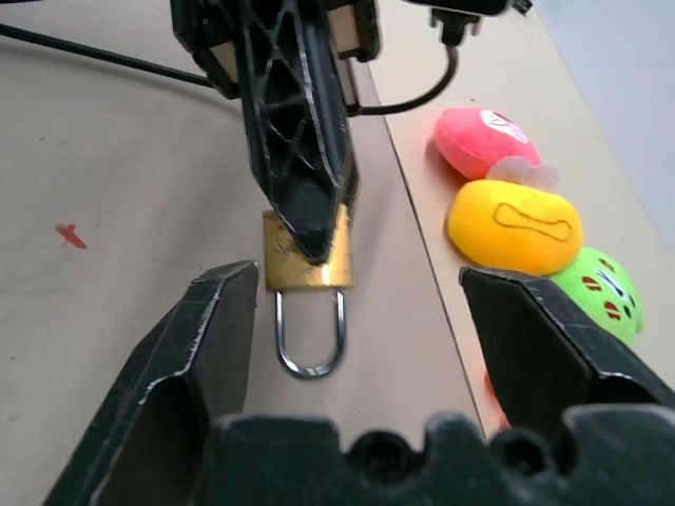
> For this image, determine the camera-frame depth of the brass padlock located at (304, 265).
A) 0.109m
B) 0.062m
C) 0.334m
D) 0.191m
A
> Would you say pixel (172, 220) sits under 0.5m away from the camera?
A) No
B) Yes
B
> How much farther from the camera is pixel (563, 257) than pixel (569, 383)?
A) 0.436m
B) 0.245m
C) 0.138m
B
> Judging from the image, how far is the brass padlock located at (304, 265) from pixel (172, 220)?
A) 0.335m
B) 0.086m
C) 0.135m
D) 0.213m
C
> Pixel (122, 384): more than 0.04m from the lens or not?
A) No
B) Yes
B
